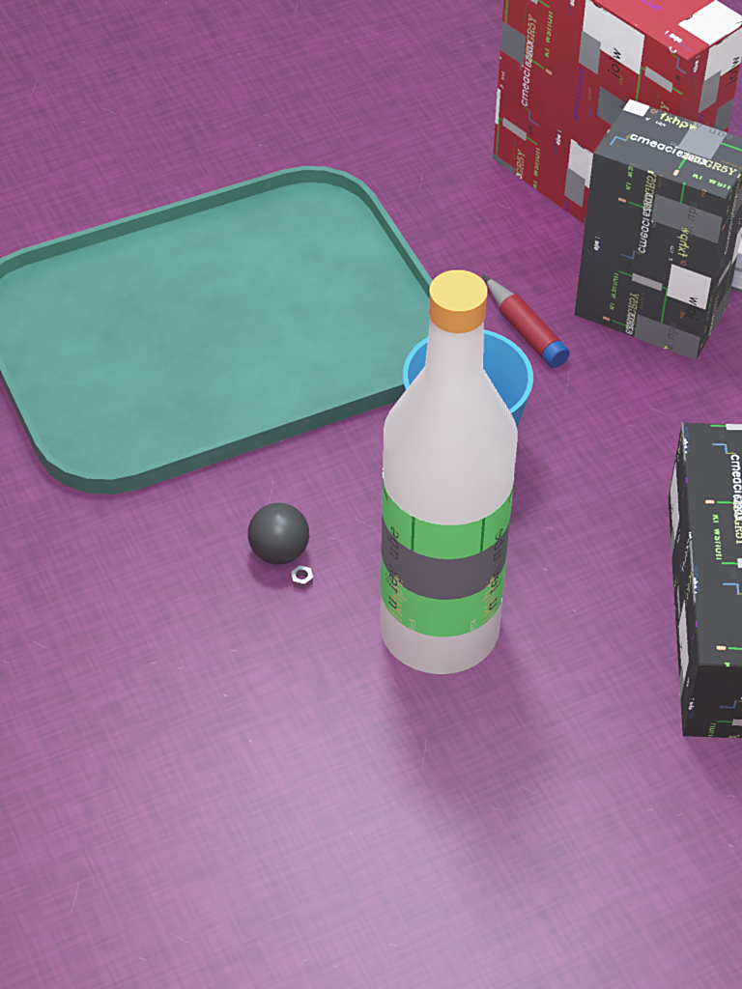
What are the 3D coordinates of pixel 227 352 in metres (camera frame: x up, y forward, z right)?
(0.100, 1.509, -0.100)

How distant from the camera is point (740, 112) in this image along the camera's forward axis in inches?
66.02

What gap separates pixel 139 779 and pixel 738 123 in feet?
2.392

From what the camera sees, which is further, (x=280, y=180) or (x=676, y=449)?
(x=280, y=180)

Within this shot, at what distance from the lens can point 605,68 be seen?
1.479 metres

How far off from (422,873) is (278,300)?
0.469 metres

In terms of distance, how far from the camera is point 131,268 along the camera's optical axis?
155.9 centimetres

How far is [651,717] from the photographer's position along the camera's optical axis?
1.324 meters

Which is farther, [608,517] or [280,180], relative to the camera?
[280,180]

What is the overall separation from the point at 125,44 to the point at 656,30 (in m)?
0.488

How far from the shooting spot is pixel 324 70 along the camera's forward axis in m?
1.704

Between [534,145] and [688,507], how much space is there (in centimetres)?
38.0

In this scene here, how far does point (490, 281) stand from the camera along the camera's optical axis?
1542mm

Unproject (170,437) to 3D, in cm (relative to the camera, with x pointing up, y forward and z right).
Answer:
(3.8, 145.9, -13.6)

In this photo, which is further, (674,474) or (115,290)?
(115,290)

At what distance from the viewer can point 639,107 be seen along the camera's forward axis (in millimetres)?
1445

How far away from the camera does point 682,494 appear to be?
135.6 centimetres
